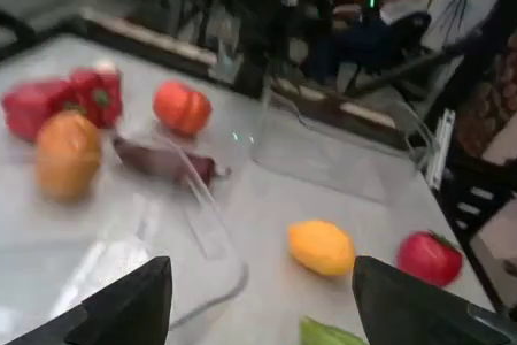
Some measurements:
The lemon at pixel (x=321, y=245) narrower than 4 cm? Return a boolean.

false

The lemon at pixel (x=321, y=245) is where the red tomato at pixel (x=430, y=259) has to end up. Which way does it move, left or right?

left

